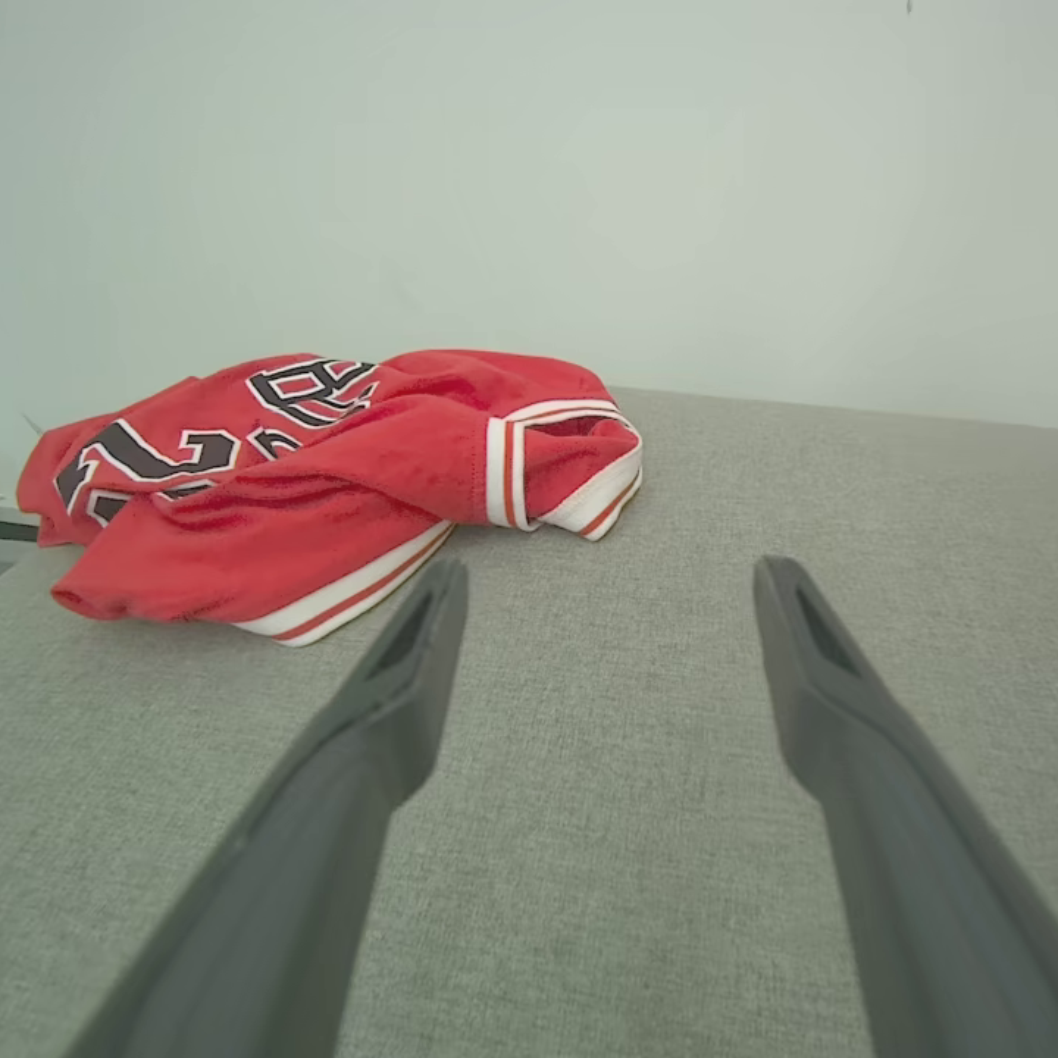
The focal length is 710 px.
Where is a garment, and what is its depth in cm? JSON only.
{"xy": [265, 494], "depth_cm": 25.9}
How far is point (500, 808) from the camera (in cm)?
21.1
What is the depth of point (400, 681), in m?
0.083
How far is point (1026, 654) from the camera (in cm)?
25.9
